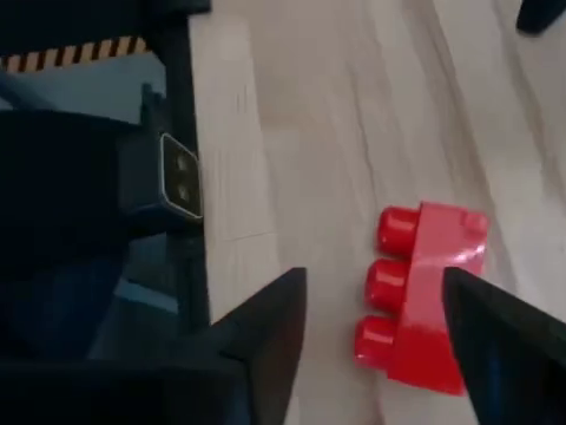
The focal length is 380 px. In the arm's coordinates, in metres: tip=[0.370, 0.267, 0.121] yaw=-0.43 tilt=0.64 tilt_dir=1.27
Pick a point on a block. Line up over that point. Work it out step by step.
Block: pixel (423, 294)
Spot straight below the gripper: (374, 299)
Gap right in the image ≈ 0.026 m
Gap up in the image ≈ 0.002 m
Image right, in the arm's axes = (cos(yaw), sin(yaw)) = (cos(-0.43), sin(-0.43)) = (0.909, -0.417)
Image up, in the arm's axes = (-sin(yaw), cos(yaw)) = (0.417, 0.909)
Move = gap right × image right + gap up × image up = 0.026 × (0.909, -0.417) + 0.002 × (0.417, 0.909) = (0.024, -0.009) m
Target = tip + move = (0.370, 0.267) + (0.024, -0.009) = (0.394, 0.258) m
Distance to move = √(0.024² + (-0.009)²) = 0.026 m
Lined up before the move (within 0.02 m)? 0.026 ≥ 0.02, so no
